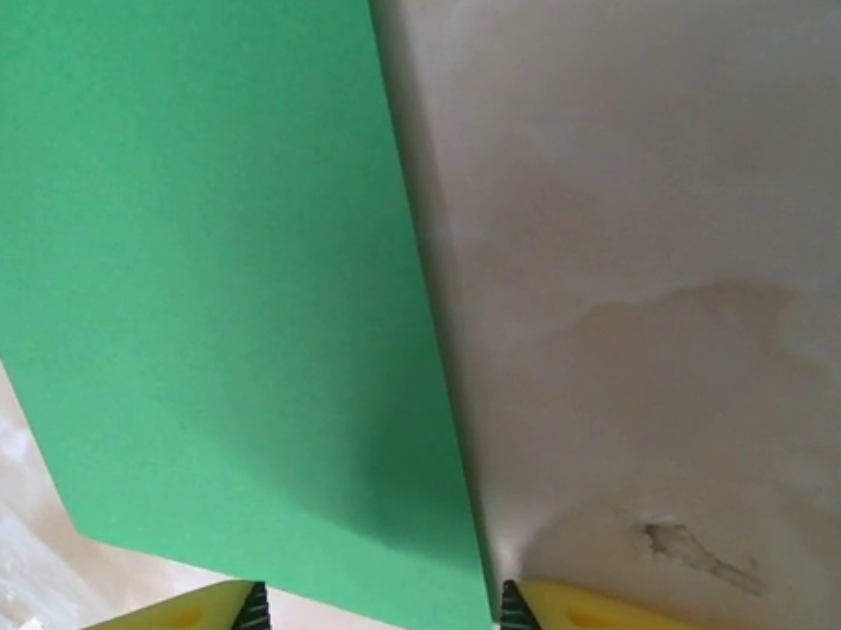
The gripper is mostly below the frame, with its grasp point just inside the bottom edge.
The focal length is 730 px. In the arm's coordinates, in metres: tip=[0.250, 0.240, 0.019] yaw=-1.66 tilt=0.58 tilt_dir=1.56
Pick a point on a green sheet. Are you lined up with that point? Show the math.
Green sheet: pixel (132, 73)
Where the gripper would land: (424, 568)
Gap right in the picture ≈ -0.043 m
Gap up in the picture ≈ 0.061 m
Picture right, in the arm's axes = (cos(yaw), sin(yaw)) = (cos(-1.66), sin(-1.66)) = (-0.089, -0.996)
Picture up, in the arm's axes = (-sin(yaw), cos(yaw)) = (0.996, -0.089)
Move = gap right × picture right + gap up × picture up = -0.043 × (-0.089, -0.996) + 0.061 × (0.996, -0.089) = (0.065, 0.037) m
Goal = tip + move = (0.250, 0.240) + (0.065, 0.037) = (0.315, 0.277) m
Length of the move = √(0.065² + 0.037²) = 0.075 m
Lined up (within 0.02 m)? 0.075 ≥ 0.02, so no
